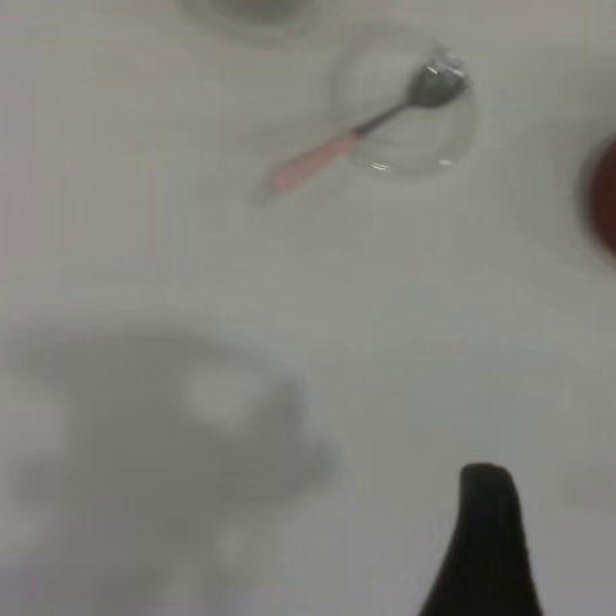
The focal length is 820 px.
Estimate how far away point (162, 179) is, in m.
0.452
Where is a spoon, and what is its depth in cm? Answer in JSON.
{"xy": [439, 81], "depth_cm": 49.5}
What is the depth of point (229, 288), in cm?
45.6
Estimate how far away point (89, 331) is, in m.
0.435
